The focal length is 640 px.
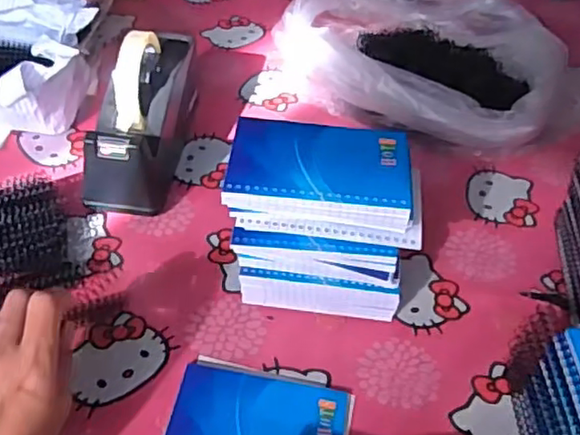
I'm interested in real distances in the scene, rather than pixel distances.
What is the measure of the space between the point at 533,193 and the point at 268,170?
369 millimetres

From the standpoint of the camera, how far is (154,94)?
25.54 inches

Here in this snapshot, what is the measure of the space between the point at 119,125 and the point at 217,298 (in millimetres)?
197

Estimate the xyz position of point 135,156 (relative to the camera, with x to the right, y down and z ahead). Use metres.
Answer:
(-0.144, -0.058, 0.596)

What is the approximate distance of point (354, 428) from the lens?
50.7 centimetres

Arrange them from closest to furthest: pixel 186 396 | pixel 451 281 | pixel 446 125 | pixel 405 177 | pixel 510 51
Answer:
pixel 405 177
pixel 186 396
pixel 451 281
pixel 446 125
pixel 510 51

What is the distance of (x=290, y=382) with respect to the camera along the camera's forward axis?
52.6 cm

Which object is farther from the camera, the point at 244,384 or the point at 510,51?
the point at 510,51

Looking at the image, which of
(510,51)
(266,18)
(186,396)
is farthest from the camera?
(266,18)

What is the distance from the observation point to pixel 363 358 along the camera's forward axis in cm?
54.9

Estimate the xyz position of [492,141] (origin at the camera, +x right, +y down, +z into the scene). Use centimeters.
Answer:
(21.0, -8.0, 66.5)

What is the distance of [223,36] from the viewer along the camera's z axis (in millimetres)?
886

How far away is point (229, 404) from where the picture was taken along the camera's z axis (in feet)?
1.66

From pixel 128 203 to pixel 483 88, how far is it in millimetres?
405

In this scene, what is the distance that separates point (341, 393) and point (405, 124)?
31.8 cm

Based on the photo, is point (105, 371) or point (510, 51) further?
point (510, 51)

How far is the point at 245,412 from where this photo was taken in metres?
0.50

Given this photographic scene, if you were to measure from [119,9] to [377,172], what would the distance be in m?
0.62

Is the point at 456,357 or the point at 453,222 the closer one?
the point at 456,357

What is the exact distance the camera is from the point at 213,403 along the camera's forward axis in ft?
1.66

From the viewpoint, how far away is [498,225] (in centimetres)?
66.4

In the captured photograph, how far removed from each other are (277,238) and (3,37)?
19.25 inches

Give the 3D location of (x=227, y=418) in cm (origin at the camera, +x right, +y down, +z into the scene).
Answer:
(-4.8, 15.1, 49.9)
